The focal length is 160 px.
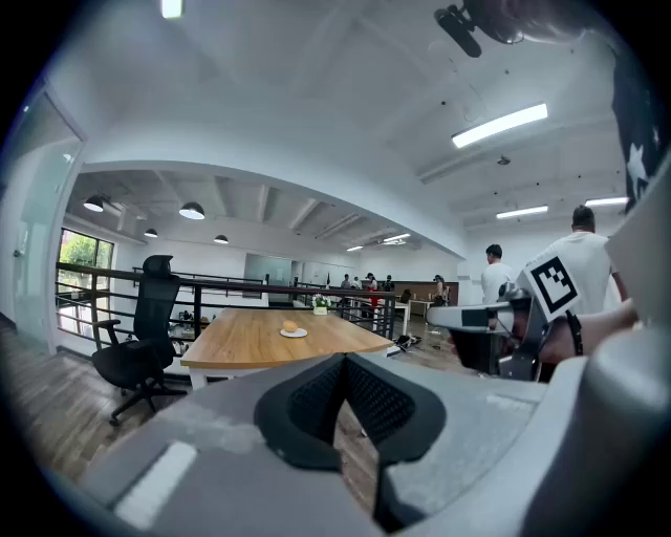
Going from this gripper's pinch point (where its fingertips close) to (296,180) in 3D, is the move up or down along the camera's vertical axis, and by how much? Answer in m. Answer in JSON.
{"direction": "up", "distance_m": 1.078}

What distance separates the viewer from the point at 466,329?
0.131 metres

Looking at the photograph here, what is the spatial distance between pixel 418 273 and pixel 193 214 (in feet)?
21.640

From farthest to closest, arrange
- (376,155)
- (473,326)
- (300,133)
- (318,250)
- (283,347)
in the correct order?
(318,250), (376,155), (300,133), (283,347), (473,326)

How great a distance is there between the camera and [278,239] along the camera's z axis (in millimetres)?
6250

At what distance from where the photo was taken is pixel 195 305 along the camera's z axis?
1169mm

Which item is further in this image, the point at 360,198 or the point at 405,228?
the point at 405,228

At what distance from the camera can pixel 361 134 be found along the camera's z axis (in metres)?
2.150

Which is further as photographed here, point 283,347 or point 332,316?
point 332,316

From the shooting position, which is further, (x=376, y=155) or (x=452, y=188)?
(x=452, y=188)

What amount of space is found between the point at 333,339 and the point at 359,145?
9.060 ft

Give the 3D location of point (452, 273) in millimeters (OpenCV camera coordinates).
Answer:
(3750, 90, 4512)

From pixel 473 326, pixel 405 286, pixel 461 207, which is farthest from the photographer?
pixel 405 286

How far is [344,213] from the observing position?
16.474 feet

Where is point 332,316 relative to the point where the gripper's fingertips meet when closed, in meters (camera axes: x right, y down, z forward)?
(-0.051, 0.372, 1.322)

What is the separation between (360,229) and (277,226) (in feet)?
11.116

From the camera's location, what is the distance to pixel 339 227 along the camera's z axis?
5530 mm

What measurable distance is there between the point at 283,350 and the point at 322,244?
6.104 meters

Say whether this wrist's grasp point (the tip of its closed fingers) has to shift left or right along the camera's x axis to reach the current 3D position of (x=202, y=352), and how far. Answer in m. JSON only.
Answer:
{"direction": "left", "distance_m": 0.523}

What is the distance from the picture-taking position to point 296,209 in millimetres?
5173

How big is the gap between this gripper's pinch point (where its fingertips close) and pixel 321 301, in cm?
132.8

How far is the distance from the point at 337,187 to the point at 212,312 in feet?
16.190

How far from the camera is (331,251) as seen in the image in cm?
633.9

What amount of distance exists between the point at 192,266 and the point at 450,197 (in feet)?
28.092

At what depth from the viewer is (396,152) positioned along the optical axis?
7.987ft

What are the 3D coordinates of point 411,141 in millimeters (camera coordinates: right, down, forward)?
(1276, -2239, 2133)

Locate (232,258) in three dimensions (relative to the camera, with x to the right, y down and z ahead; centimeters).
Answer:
(-410.6, -46.6, 550.5)
